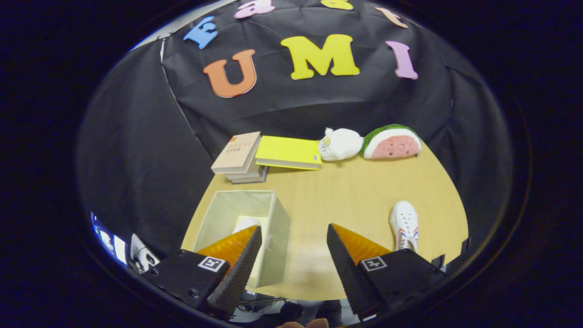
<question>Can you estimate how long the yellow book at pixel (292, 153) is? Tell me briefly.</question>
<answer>I'd put the yellow book at pixel (292, 153) at 25.0 cm.</answer>
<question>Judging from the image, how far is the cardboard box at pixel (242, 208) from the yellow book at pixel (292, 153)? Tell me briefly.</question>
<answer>Looks like 30.9 cm.</answer>
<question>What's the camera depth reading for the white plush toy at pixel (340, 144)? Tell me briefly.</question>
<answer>53.2 cm from the camera.</answer>
